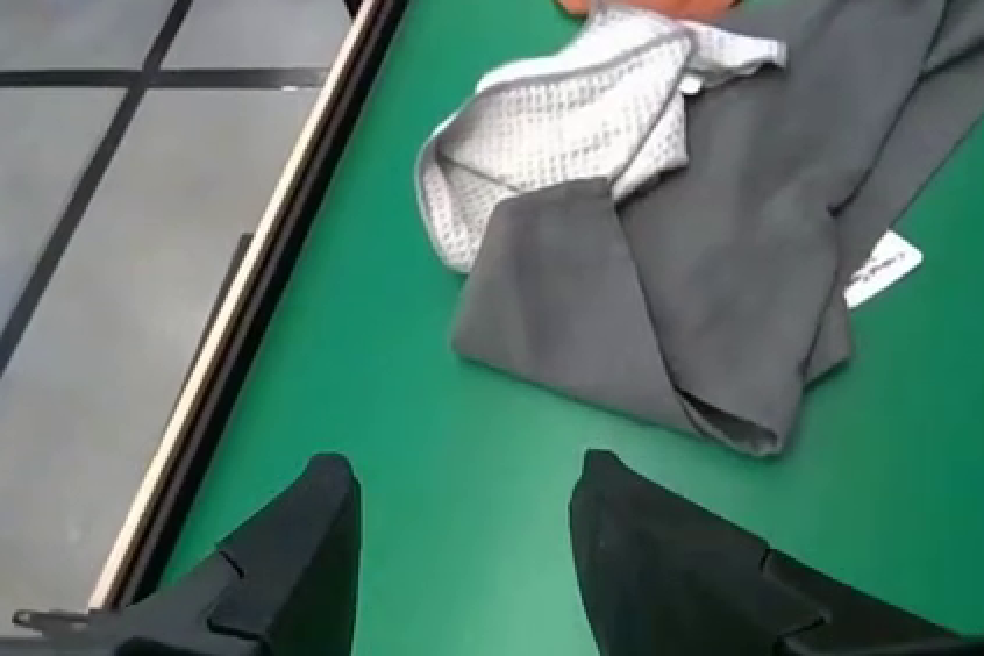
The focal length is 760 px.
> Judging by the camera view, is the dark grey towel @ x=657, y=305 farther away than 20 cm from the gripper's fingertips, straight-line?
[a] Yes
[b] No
[a]
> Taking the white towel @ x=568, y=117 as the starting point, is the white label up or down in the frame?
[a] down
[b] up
[a]
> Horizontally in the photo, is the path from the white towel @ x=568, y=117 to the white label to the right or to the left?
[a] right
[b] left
[a]
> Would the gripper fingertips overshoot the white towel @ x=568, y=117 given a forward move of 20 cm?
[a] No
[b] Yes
[a]
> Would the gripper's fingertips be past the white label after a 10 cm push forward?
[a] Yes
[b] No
[b]
